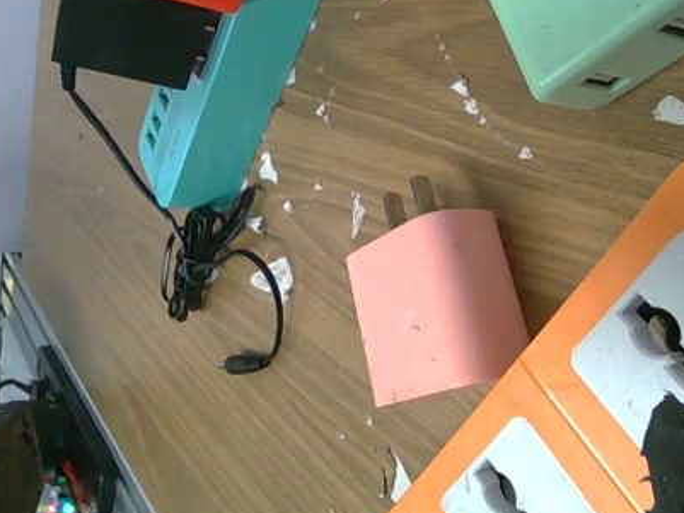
Q: Give a pixel on the pink plug adapter, and its distance along the optical axis in centimeters.
A: column 439, row 305, 15.8 centimetres
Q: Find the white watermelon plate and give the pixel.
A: I don't see the white watermelon plate anywhere in the frame.
Q: Is it more than 80 centimetres from the camera to pixel column 130, row 466? Reply YES or NO.
A: NO
